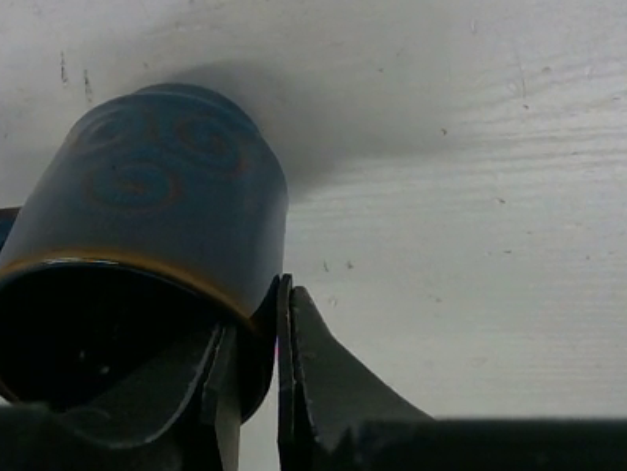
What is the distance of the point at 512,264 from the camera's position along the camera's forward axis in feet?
0.640

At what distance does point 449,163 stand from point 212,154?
7.6 cm

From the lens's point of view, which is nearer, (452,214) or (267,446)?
(452,214)

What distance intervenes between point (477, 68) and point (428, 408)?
0.127 m

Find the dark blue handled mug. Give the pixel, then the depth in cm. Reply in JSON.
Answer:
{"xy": [157, 196], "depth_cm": 12.3}

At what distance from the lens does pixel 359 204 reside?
195 mm

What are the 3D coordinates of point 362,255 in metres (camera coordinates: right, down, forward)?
(0.016, 0.006, 0.204)

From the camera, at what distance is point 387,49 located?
0.557 feet

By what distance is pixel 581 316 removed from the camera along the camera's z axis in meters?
0.200

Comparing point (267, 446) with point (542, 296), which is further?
point (267, 446)

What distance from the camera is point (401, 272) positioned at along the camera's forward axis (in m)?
0.204

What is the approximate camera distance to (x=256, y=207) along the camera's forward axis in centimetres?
14.4

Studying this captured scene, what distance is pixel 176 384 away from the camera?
8.9 centimetres

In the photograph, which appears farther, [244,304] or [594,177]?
[594,177]

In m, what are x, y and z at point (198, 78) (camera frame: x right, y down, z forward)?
(-0.035, -0.047, 0.184)

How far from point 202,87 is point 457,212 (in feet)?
0.281

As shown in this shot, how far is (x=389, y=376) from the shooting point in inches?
8.94

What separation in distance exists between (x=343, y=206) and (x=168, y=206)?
8.3cm
